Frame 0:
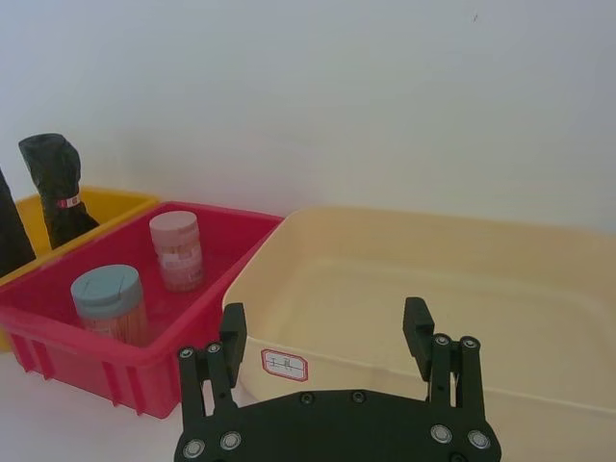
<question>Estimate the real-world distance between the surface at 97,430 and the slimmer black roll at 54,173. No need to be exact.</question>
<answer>0.28m</answer>
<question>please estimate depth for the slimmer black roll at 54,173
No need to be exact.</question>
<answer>0.41m</answer>
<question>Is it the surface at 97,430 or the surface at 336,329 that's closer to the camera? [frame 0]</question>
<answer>the surface at 97,430</answer>
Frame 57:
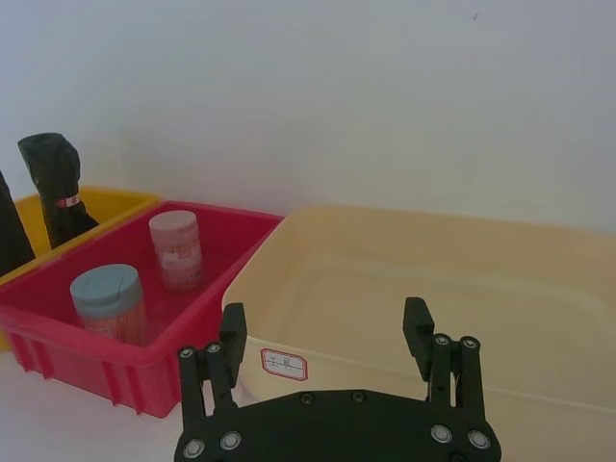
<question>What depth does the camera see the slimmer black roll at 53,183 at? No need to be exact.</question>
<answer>0.41m</answer>
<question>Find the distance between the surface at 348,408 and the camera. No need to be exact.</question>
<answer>0.11m</answer>
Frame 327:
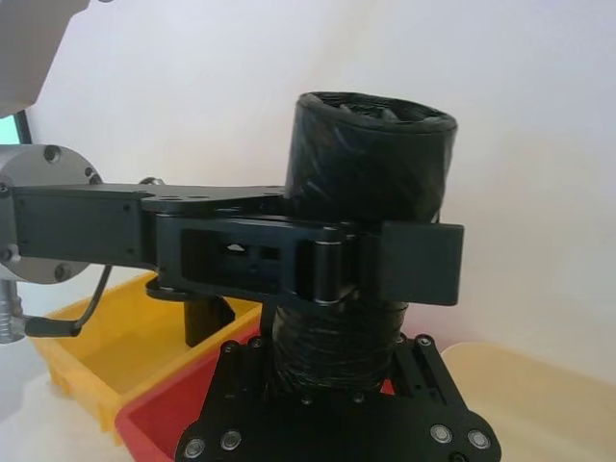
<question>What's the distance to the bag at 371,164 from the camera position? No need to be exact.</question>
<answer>0.08m</answer>
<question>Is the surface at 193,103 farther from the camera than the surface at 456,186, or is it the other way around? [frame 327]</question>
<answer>the surface at 193,103</answer>
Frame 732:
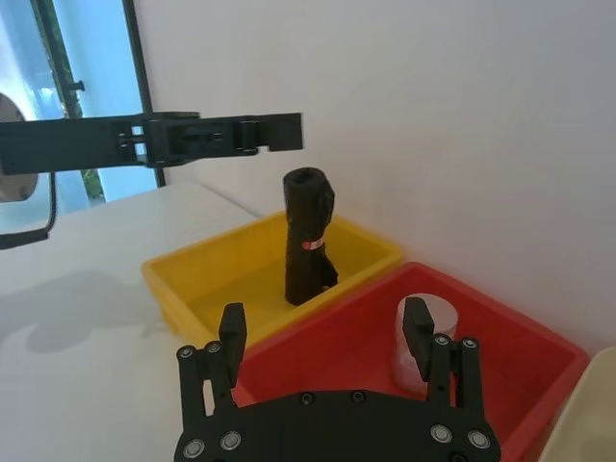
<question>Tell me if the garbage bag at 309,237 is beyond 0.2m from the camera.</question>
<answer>yes</answer>
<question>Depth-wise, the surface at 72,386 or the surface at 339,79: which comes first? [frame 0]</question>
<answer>the surface at 72,386</answer>
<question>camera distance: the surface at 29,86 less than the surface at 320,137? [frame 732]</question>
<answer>no</answer>
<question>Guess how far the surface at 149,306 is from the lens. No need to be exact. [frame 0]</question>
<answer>0.40m</answer>
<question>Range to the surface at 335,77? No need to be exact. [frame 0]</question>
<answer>0.40m</answer>
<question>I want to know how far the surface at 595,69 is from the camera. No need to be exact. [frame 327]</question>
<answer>0.27m</answer>
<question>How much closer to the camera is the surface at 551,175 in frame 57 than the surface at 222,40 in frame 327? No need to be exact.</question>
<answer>0.07m</answer>
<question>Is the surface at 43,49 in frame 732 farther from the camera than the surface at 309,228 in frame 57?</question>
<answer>yes</answer>
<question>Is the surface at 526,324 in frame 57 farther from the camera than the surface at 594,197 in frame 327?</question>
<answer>yes</answer>
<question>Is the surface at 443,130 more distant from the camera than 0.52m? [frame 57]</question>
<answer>no</answer>
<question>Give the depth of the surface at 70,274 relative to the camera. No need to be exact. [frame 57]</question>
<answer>0.36m</answer>
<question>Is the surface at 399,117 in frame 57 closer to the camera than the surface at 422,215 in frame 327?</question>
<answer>no</answer>
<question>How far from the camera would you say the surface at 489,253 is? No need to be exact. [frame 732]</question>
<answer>0.37m</answer>
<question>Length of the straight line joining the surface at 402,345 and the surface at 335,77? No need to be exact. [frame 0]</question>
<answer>0.28m</answer>
